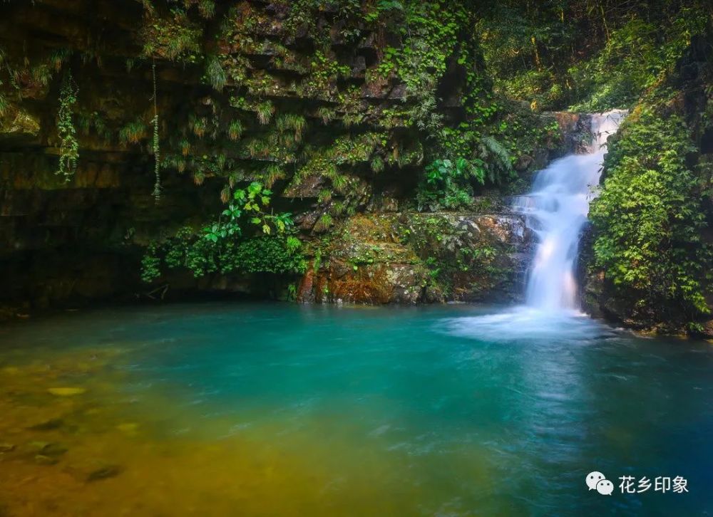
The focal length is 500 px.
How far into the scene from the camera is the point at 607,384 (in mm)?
6086

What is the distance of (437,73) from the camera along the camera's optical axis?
12141 mm

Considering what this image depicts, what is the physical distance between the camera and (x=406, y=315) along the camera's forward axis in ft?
33.7

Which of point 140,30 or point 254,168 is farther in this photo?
point 254,168

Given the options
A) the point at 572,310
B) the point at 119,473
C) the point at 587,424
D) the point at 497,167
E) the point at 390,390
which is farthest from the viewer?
the point at 497,167

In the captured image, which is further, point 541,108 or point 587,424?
point 541,108

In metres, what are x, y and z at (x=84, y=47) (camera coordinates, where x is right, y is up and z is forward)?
(-4.64, 3.60, 8.61)

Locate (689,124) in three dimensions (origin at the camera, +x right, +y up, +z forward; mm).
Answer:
(5836, 2358, 8859)

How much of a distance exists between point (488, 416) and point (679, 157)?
6.23 meters

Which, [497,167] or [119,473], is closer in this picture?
[119,473]

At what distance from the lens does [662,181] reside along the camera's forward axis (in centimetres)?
833

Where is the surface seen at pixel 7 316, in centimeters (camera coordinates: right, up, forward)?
(-693, -115, 1003)

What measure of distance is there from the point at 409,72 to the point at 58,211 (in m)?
8.15

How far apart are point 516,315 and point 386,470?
7002mm

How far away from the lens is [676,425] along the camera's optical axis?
4.88 m

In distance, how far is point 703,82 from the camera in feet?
28.7

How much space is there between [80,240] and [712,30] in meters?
12.9

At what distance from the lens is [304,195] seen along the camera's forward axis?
38.3ft

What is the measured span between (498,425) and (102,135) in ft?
28.4

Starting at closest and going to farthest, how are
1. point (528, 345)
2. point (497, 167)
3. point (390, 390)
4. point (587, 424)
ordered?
point (587, 424), point (390, 390), point (528, 345), point (497, 167)

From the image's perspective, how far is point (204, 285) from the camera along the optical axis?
12398mm

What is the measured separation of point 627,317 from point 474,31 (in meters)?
8.92

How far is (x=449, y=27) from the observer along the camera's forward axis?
12.5m
